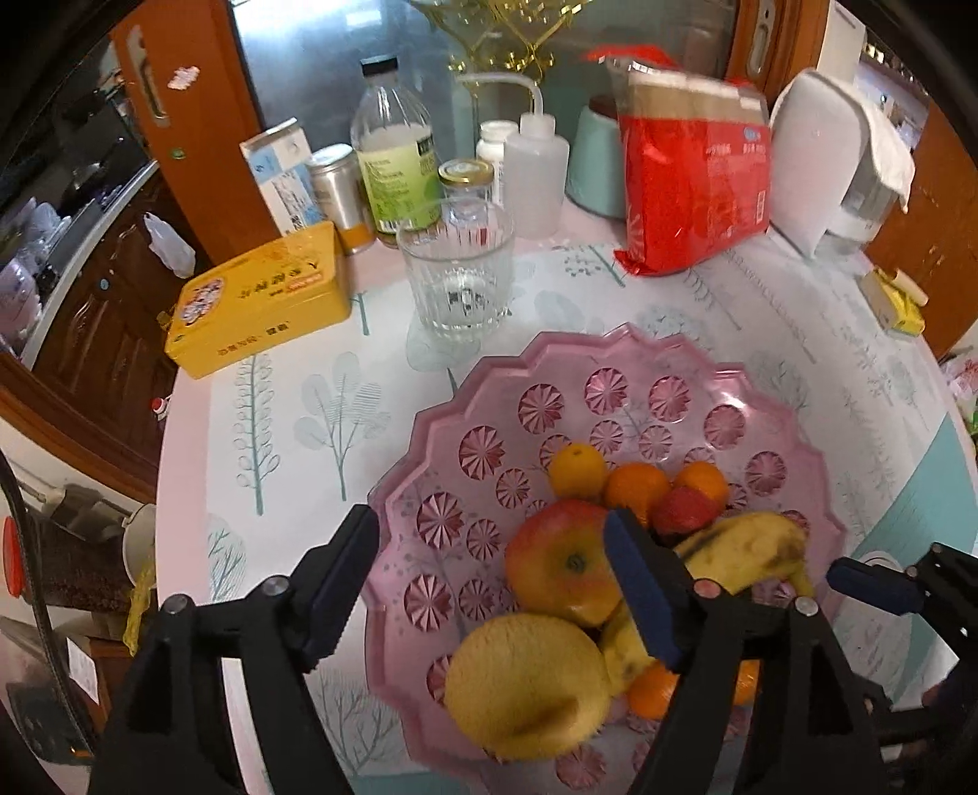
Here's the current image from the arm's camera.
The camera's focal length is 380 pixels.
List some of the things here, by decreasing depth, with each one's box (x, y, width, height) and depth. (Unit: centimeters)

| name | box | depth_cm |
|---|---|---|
| white squeeze bottle | [504, 112, 66, 127] | 27.9 |
| silver can | [307, 143, 69, 111] | 27.2 |
| yellow box | [165, 221, 186, 158] | 26.6 |
| white squeeze bottle | [350, 56, 91, 190] | 24.5 |
| clear drinking glass | [397, 197, 118, 144] | 23.5 |
| red plastic package | [590, 46, 180, 229] | 22.7 |
| pink glass fruit bowl | [364, 325, 481, 470] | 20.1 |
| orange tangerine | [602, 462, 69, 66] | 19.2 |
| orange tangerine | [673, 461, 56, 50] | 18.6 |
| red apple | [505, 500, 117, 127] | 15.9 |
| yellow banana | [599, 512, 215, 184] | 12.9 |
| yellow pear | [444, 614, 167, 146] | 10.6 |

